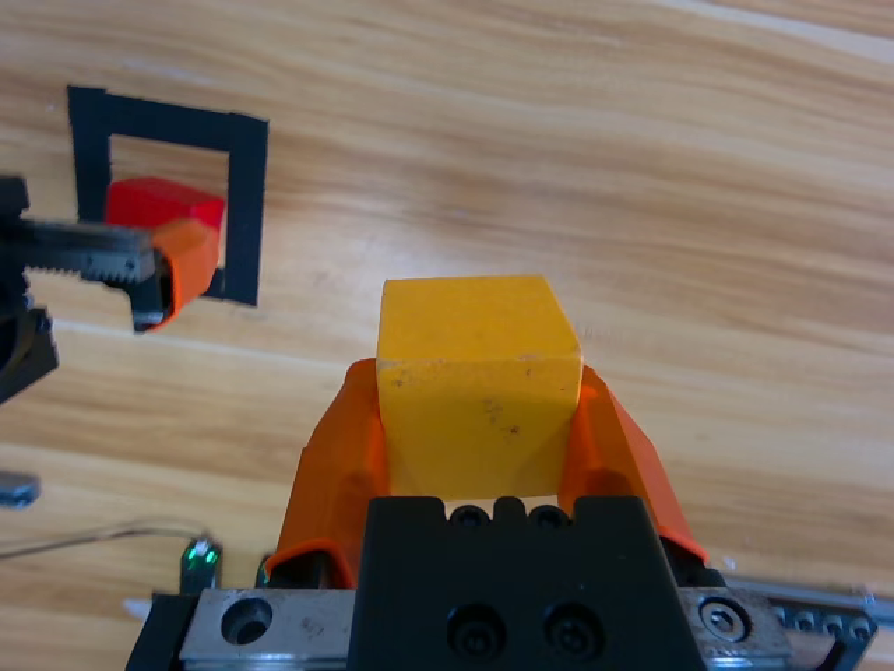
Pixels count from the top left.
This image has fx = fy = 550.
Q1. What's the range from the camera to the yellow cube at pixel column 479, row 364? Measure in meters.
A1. Roughly 0.117 m.

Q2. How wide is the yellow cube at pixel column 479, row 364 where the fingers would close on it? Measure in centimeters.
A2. Roughly 4.4 cm.

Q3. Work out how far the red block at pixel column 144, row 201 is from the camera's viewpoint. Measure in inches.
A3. Roughly 10.0 in.

